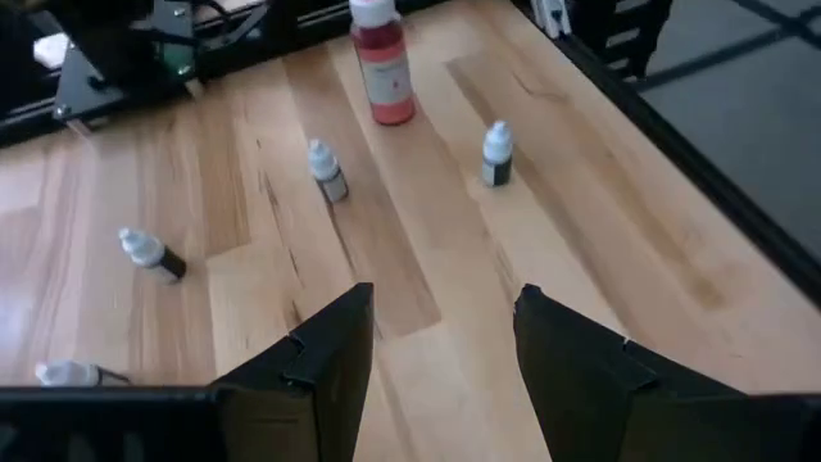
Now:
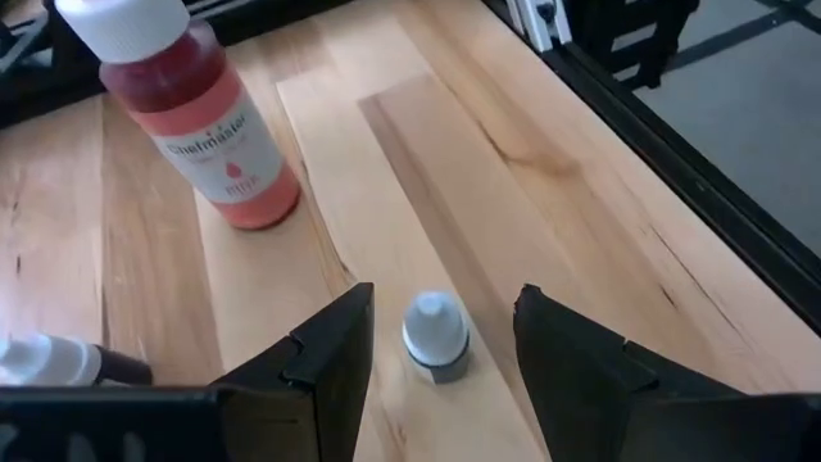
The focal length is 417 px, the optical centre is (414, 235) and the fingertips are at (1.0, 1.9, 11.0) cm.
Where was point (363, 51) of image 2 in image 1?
[444, 36]
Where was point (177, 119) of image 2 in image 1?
[379, 55]
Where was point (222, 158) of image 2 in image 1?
[391, 77]
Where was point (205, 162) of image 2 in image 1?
[384, 78]
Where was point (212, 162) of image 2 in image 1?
[387, 78]
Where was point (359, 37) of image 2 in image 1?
[440, 28]
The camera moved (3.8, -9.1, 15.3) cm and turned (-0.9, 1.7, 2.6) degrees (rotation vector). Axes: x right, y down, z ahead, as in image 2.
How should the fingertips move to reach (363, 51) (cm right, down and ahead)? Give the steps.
In image 1: (444, 36)
Lens distortion: small
With the camera's turn undone = (444, 36) rotated by (0.9, -1.7, -2.6) degrees = (423, 27)
Disparity in x = 423 - 363 = 60 px
Pixels from centre = 423 - 414 = 9 px
Depth = (focal length * move right - pixels from centre * move ahead) / disparity = (417 * 3.8 - 9 * 15.3) / 60 = (1584.6 - 137.7) / 60 = 1446.9 / 60 = 24.1 cm
Right of the camera = (x - centre x) * depth / focal length = (363 - 414) * 24.1 / 417 = -2.9 cm
Down from the camera = (y - centre y) * depth / focal length = (51 - 235) * 24.1 / 417 = -10.6 cm
Offset = (right, down, depth) - fingertips = (-2.9, -10.6, 24.1) - (1.0, 1.9, 11.0) = (-3.9, -12.5, 13.1) cm
If I closed now, would that point be between the fingertips? no
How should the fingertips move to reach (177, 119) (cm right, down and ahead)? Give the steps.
In image 1: (379, 55)
Lens distortion: small
With the camera's turn undone = (379, 55) rotated by (0.9, -1.7, -2.6) degrees = (358, 49)
Disparity in x = 358 - 177 = 181 px
Pixels from centre = 358 - 414 = -56 px
Depth = (focal length * move right - pixels from centre * move ahead) / disparity = (417 * 3.8 - (-56) * 15.3) / 181 = (1584.6 - (-856.8)) / 181 = 2441.4 / 181 = 13.5 cm
Right of the camera = (x - centre x) * depth / focal length = (177 - 414) * 13.5 / 417 = -7.7 cm
Down from the camera = (y - centre y) * depth / focal length = (119 - 235) * 13.5 / 417 = -3.8 cm
Offset = (right, down, depth) - fingertips = (-7.7, -3.8, 13.5) - (1.0, 1.9, 11.0) = (-8.7, -5.7, 2.5) cm
If I closed now, would that point be between the fingertips? no
